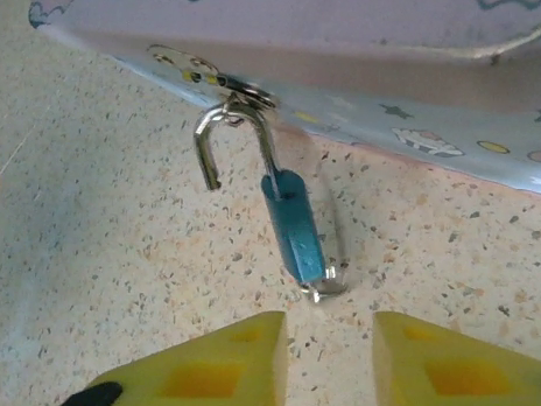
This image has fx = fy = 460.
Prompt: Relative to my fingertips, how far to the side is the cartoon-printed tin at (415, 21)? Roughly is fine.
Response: 0.01 m right

